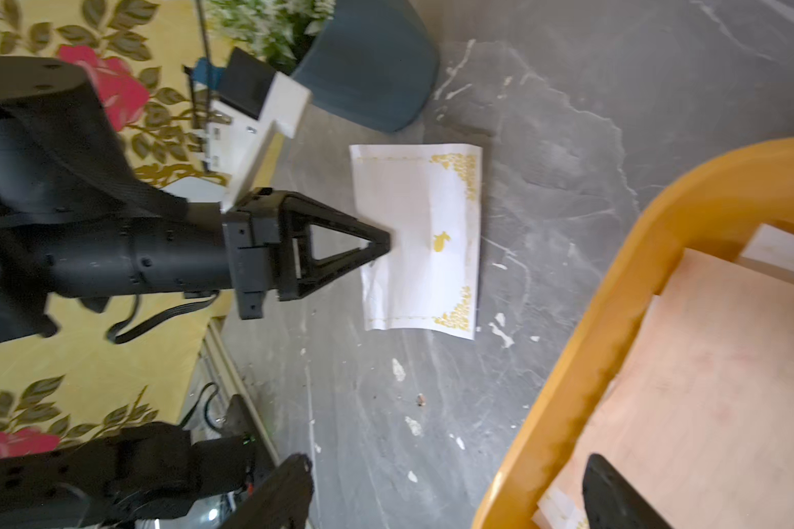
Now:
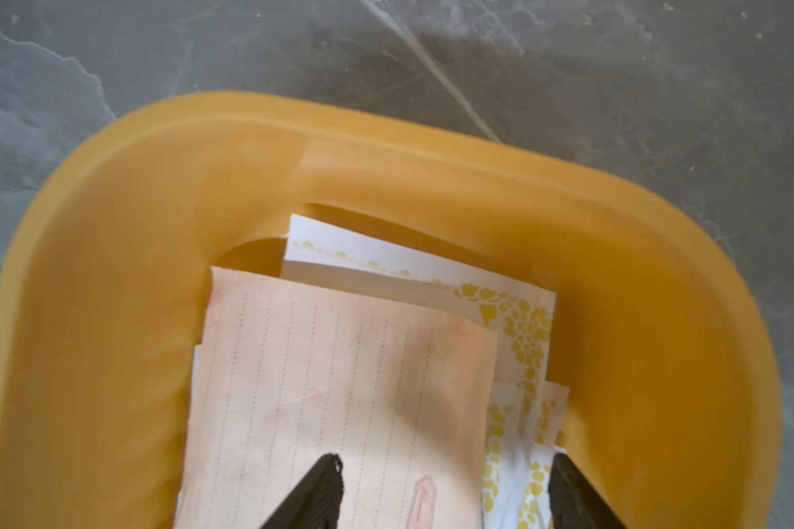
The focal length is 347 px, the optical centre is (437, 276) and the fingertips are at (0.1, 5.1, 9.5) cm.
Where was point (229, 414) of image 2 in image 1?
[670, 345]
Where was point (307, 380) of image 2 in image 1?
[739, 345]
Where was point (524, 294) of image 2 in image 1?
out of view
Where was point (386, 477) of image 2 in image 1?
out of view
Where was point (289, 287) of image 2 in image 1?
[749, 275]
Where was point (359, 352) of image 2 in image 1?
out of view
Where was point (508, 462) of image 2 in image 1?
out of view
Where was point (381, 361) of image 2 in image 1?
out of view
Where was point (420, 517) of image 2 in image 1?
out of view
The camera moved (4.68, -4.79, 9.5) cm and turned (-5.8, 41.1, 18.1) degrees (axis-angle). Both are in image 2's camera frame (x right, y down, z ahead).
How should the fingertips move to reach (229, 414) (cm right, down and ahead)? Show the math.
In image 1: (670, 345)
Lens distortion: small
With the camera's turn undone = (670, 345) rotated by (5.8, -41.1, -18.1) degrees = (398, 273)
Shift in x = 398 - 229 = 169 px
Pixels from centre = 398 - 437 = -39 px
Depth = (focal length · move right - pixels from centre · move ahead) / shift = (347 · 4.68 - (-39) · 9.5) / 169 = (1623.96 - (-370.5)) / 169 = 1994.46 / 169 = 11.8 cm
Right of the camera ≈ -7.1 cm
Down from the camera ≈ 4.4 cm
From the fingertips = (right, down, depth) - fingertips = (-7.1, 4.4, 11.8) - (0.1, 5.1, 9.5) = (-7.2, -0.7, 2.3) cm
If I closed now, would that point be between the fingertips? no
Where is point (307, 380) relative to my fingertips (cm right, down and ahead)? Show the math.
In image 1: (739, 345)
Lens distortion: small
With the camera's turn undone = (739, 345) rotated by (5.8, -41.1, -18.1) degrees = (439, 257)
Shift in x = 439 - 307 = 132 px
Pixels from centre = 439 - 437 = 2 px
Depth = (focal length · move right - pixels from centre · move ahead) / shift = (347 · 4.68 - 2 · 9.5) / 132 = (1623.96 - 19) / 132 = 1604.96 / 132 = 12.2 cm
Right of the camera ≈ -4.6 cm
Down from the camera ≈ 3.4 cm
From the fingertips = (right, down, depth) - fingertips = (-4.6, 3.4, 12.2) - (0.1, 5.1, 9.5) = (-4.7, -1.7, 2.7) cm
If I closed now, would that point be between the fingertips? no
